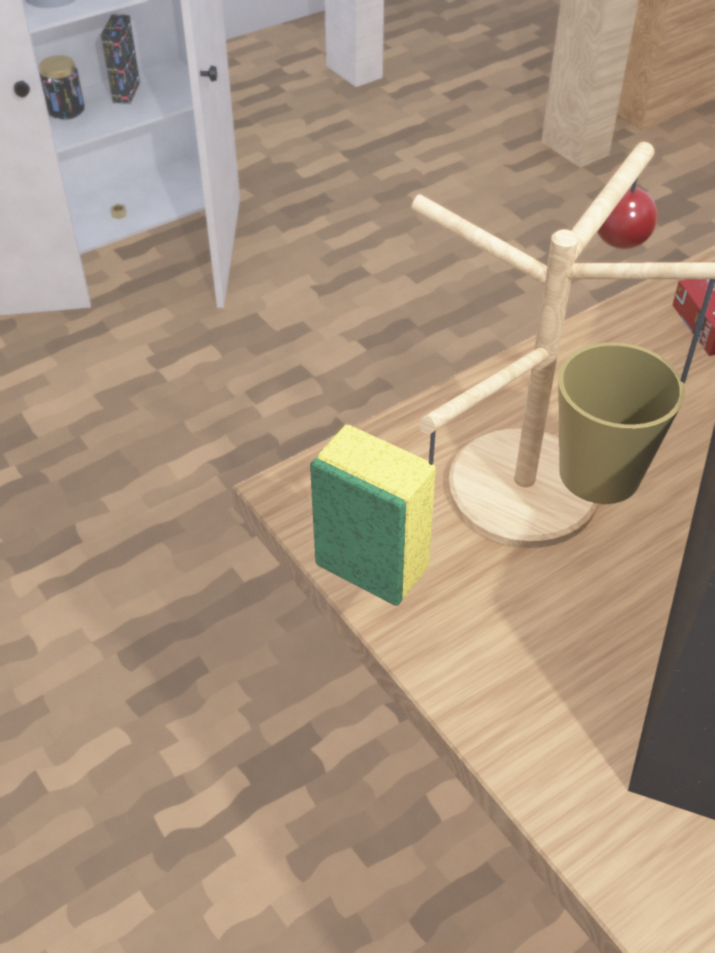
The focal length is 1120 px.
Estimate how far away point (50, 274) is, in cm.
222.4
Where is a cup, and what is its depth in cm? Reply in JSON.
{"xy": [614, 397], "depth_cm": 73.0}
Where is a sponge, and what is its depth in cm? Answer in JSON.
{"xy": [371, 513], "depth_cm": 61.0}
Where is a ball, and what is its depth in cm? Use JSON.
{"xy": [629, 221], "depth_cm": 75.4}
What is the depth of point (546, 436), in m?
0.850
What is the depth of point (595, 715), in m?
0.706
